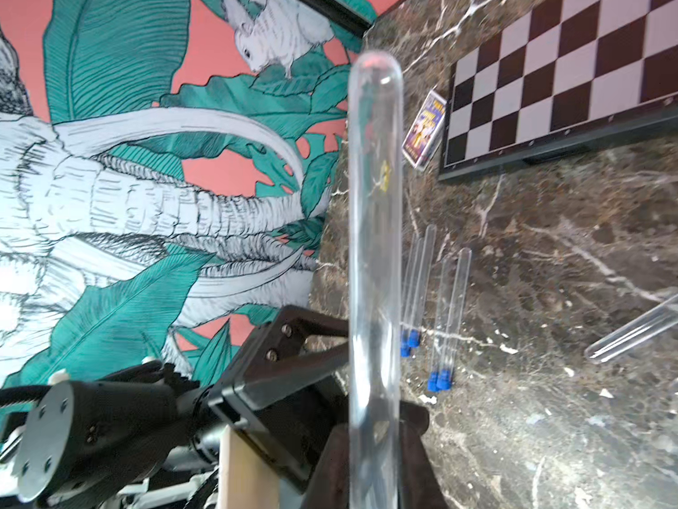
depth to pixel (636, 220) - 8.5 in
distance from pixel (475, 72) to pixel (598, 423) - 14.0 in
pixel (569, 454) depth estimate - 9.1 in
distance camera to pixel (522, 260) - 11.6 in
camera proximity pixel (231, 272) vs pixel (554, 297) - Pixel (554, 297)
viewer distance to pixel (475, 72) - 13.8 in
estimated depth of pixel (598, 423) - 8.5 in
distance pixel (231, 272) to pixel (554, 297) - 26.4 in
